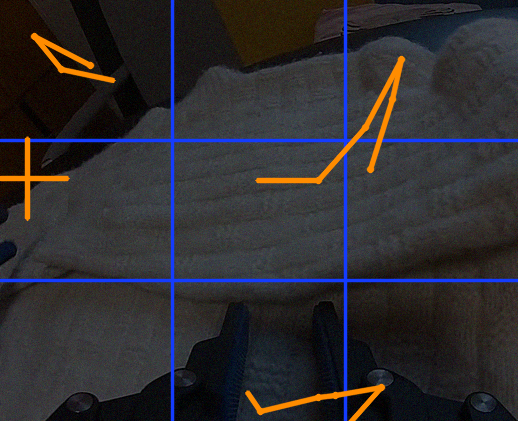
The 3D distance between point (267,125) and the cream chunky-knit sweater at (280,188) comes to 5.8 cm.
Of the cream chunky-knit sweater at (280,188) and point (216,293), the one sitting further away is the cream chunky-knit sweater at (280,188).
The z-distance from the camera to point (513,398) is 5.8 cm.
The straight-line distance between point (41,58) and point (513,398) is 164.0 cm.
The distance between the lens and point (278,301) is 11.8 cm.
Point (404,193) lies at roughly 11.9 cm from the camera.
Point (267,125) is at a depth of 19.4 cm.
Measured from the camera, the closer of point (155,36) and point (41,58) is point (155,36).
